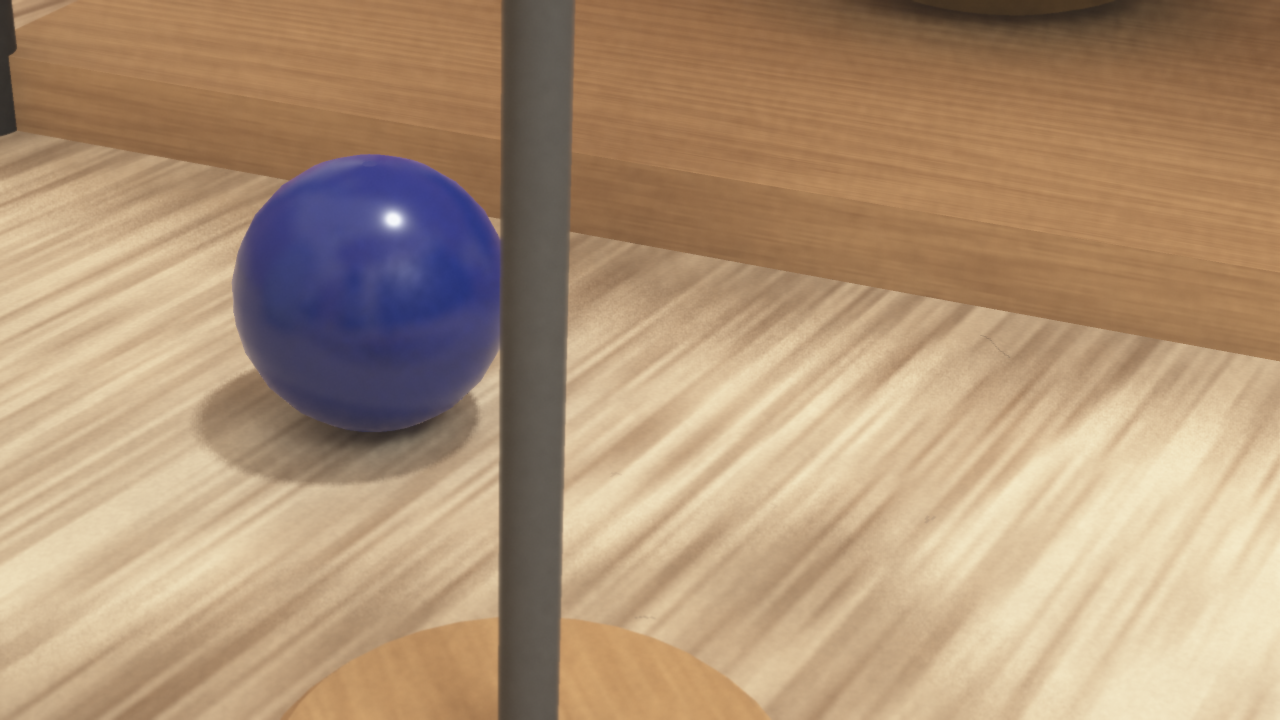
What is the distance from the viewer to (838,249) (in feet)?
1.110

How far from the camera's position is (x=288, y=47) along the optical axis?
0.392m

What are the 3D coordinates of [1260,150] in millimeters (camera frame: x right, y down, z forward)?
(114, -38, 362)

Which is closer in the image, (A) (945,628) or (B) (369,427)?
(A) (945,628)

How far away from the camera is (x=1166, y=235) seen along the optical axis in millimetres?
325

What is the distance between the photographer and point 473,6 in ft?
1.380

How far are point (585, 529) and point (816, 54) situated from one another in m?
0.164

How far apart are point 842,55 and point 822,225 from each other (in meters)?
0.075

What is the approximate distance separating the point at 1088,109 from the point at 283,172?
6.06 inches

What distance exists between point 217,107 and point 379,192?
113mm

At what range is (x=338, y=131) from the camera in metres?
0.363

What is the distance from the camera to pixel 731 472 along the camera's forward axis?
11.10 inches

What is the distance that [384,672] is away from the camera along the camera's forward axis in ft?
0.734

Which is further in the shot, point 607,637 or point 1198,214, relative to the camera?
point 1198,214

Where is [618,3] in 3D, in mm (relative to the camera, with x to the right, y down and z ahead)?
(-5, -77, 426)

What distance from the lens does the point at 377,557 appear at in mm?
259

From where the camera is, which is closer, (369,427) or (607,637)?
(607,637)

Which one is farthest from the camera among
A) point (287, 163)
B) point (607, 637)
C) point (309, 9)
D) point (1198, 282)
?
point (309, 9)

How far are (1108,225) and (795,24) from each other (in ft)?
0.367

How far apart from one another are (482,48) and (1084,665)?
0.202 meters

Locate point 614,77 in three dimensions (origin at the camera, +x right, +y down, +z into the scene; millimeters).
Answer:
(-5, -55, 384)

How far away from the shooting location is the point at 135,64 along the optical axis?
380 millimetres

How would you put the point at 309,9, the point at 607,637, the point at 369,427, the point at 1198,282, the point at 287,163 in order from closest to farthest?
the point at 607,637, the point at 369,427, the point at 1198,282, the point at 287,163, the point at 309,9
